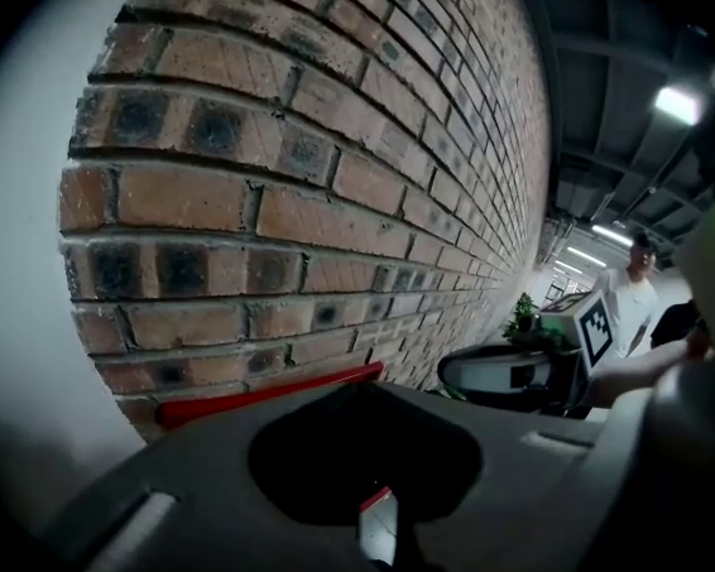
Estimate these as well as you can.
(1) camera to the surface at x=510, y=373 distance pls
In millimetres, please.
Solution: 125
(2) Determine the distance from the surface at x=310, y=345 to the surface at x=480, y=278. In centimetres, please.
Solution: 75.6
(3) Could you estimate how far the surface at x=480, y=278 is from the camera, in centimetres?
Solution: 72.5
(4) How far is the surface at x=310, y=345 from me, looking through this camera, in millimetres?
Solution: 270
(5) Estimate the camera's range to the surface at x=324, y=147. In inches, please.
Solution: 6.6
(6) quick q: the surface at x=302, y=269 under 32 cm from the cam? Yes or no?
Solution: yes
